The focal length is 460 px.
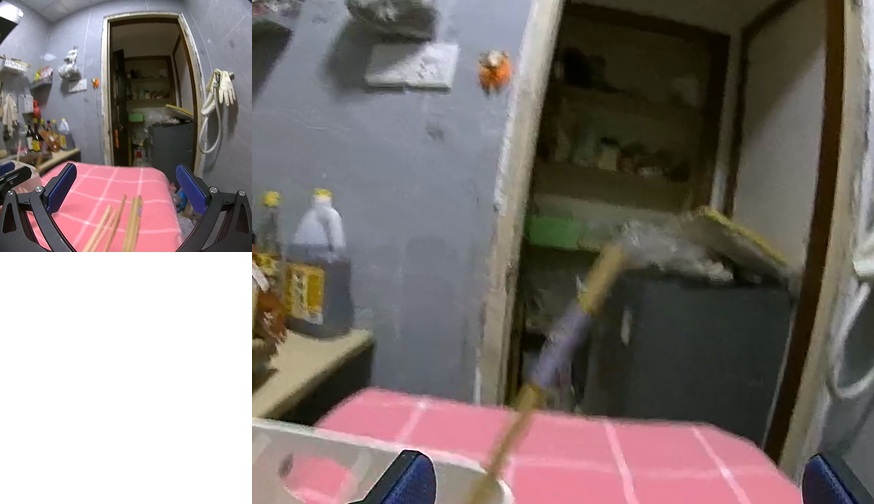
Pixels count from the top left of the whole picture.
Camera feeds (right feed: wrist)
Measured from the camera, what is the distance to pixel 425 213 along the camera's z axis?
2.647 ft

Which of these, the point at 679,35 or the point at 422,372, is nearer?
the point at 422,372

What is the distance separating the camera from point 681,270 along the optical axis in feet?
4.37

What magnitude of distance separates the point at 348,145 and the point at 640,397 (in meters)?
0.97

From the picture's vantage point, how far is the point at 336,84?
77.9 centimetres

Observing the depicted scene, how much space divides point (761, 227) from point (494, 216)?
117.3 cm

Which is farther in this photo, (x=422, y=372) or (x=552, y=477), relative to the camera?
(x=422, y=372)

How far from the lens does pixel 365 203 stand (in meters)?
0.80

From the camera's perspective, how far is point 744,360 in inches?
49.36

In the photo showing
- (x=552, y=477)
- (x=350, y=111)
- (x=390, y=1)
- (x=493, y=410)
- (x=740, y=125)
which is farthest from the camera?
(x=740, y=125)

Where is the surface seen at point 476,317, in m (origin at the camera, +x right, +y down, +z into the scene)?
(-0.160, 0.117, 0.824)

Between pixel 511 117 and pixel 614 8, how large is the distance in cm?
162.8

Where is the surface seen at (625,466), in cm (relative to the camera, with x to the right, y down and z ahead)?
(5.8, 20.4, 39.6)

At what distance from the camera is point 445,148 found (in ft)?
2.64

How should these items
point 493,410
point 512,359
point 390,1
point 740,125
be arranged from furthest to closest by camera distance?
point 740,125, point 512,359, point 390,1, point 493,410

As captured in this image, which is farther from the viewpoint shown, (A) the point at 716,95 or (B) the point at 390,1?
(A) the point at 716,95

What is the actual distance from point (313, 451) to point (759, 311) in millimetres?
1297

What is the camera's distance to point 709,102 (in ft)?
6.76

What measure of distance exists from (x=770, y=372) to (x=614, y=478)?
1.09m

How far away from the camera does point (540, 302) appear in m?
2.11

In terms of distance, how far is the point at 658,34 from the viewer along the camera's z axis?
211.3 centimetres

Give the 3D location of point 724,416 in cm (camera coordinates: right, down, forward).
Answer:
(48.8, 49.2, 124.8)

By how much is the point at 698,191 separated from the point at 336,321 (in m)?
1.78
